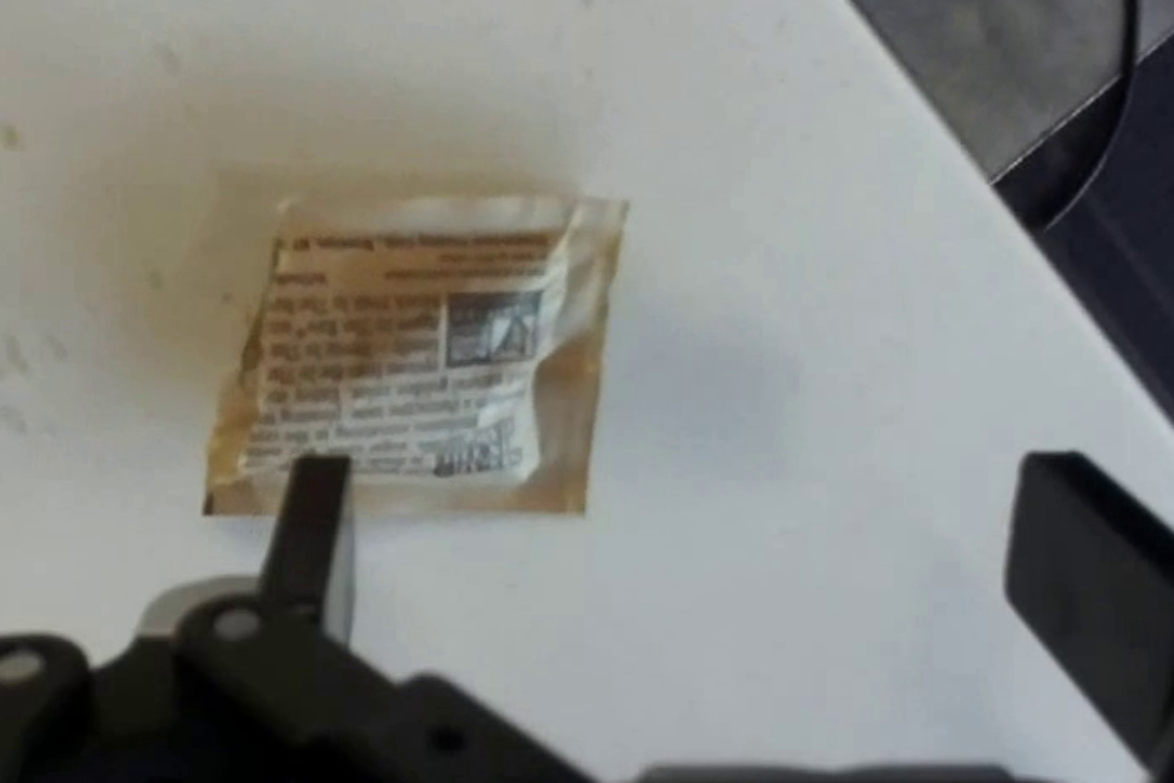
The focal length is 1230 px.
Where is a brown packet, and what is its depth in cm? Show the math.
Position in the image: (430, 310)
Opposite edges: (242, 355), (600, 355)
Apparent size = 600 - 242 = 358 px
True size ~ 5.0 cm
Depth = focal length * true size / apparent size = 1230 * 5.0 / 358 = 17.2 cm
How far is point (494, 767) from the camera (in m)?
0.089
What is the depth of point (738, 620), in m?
0.190
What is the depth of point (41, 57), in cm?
16.2
